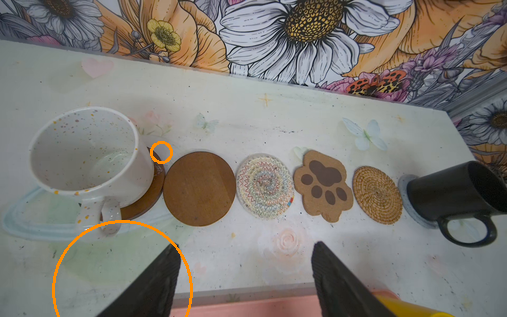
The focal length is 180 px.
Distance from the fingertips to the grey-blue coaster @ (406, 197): 41.9 cm.
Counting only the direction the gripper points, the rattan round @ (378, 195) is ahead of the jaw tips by 21.2 cm.
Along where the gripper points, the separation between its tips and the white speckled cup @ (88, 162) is 14.4 cm.
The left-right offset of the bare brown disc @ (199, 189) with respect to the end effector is 7.0 cm to the left.
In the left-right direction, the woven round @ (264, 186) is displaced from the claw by 3.3 cm to the right.
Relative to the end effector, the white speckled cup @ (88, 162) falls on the left.
